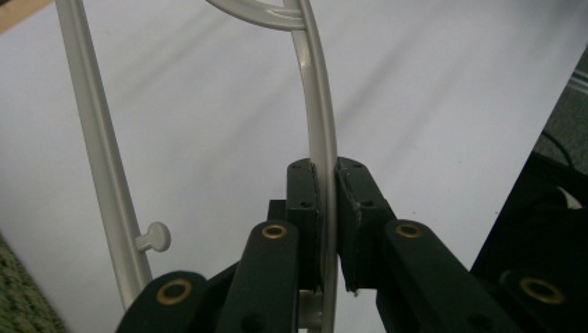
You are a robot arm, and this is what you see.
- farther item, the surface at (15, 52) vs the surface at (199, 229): the surface at (15, 52)
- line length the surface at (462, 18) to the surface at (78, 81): 12.9 in
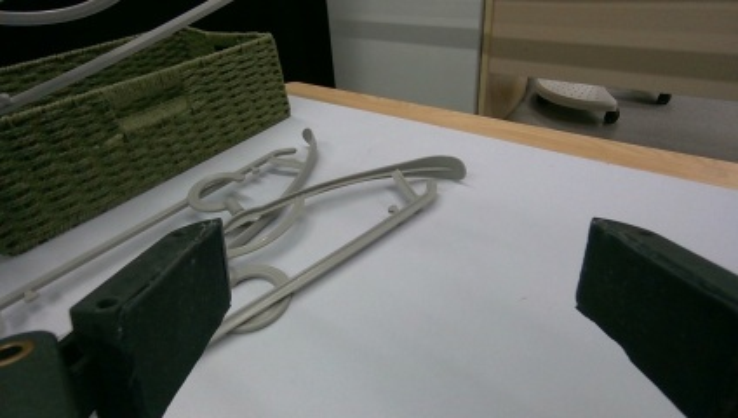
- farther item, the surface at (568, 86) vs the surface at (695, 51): the surface at (568, 86)
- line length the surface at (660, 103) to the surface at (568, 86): 17.8 in
